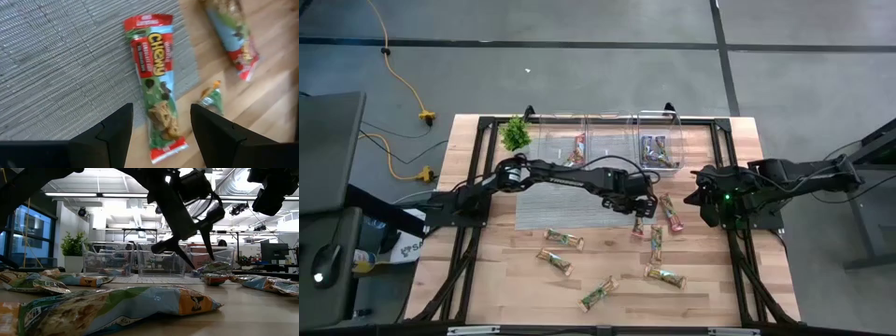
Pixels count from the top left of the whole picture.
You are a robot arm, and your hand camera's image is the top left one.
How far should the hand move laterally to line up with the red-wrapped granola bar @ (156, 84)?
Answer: Something like 0.5 centimetres to the left.
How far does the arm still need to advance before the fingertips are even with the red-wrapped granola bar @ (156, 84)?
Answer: 1.6 centimetres forward.
